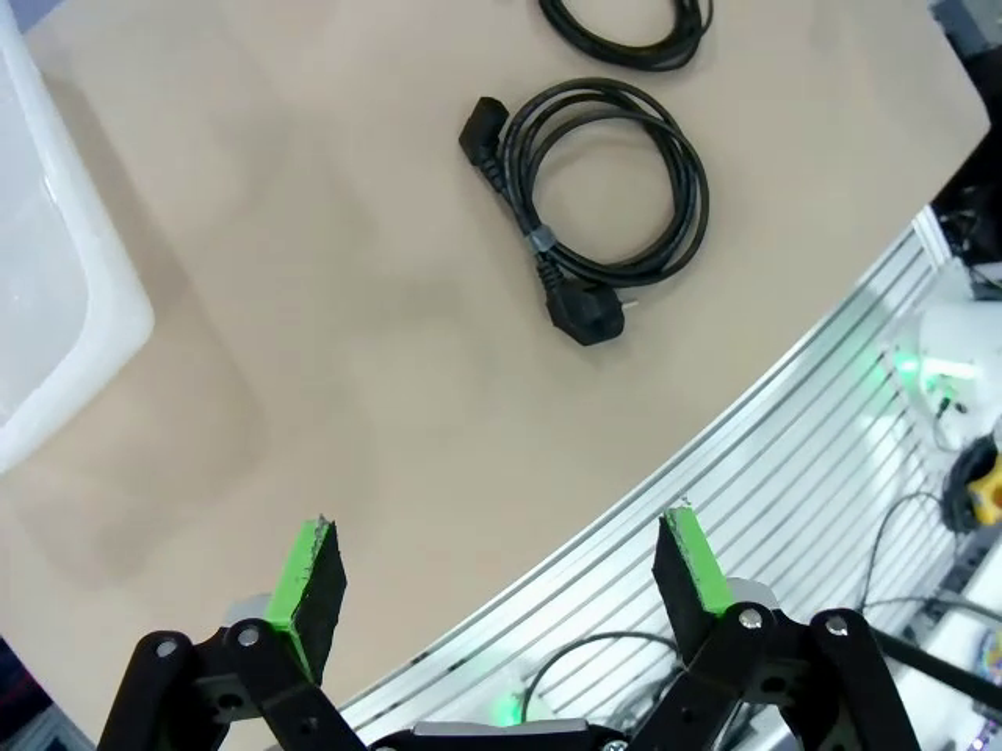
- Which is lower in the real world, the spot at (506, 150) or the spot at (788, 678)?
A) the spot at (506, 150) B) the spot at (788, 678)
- A
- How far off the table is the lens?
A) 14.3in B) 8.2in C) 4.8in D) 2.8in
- A
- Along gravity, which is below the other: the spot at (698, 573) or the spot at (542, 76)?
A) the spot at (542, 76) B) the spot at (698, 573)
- A
